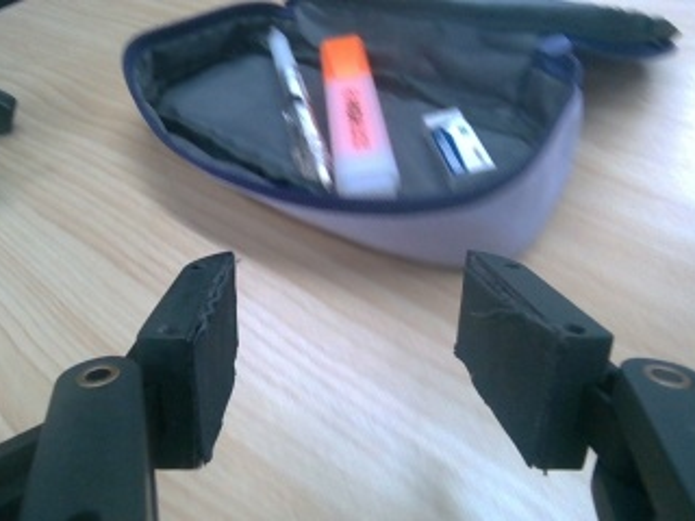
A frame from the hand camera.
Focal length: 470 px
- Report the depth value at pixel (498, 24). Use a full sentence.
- From the viewpoint of this photo, pixel (498, 24) is 22.7 centimeters away.
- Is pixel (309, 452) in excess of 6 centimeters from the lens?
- yes
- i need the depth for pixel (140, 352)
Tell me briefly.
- The photo places pixel (140, 352) at a depth of 6.8 centimeters.
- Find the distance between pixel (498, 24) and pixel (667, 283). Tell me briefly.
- The estimated distance from pixel (667, 283) to pixel (498, 24) is 13.6 centimeters.
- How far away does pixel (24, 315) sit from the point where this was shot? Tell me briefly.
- In camera coordinates, pixel (24, 315) has a depth of 18.2 centimeters.
